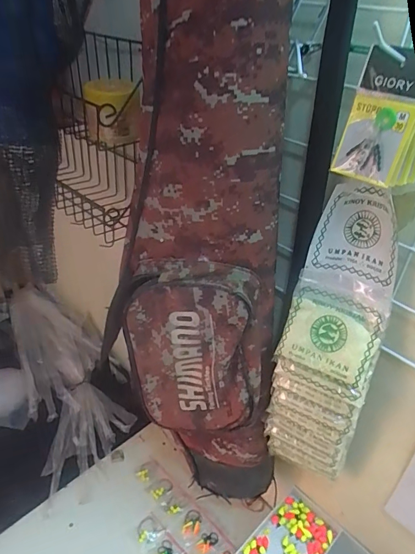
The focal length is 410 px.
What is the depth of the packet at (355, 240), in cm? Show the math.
Endpoints: (380, 188), (347, 289)
True size ≈ 10.4 cm
Apparent size = √((380 - 347)² + (289 - 188)²) = 106 px
Distance = focal length × true size / apparent size = 410 × 10.4 / 106 = 40.2 cm
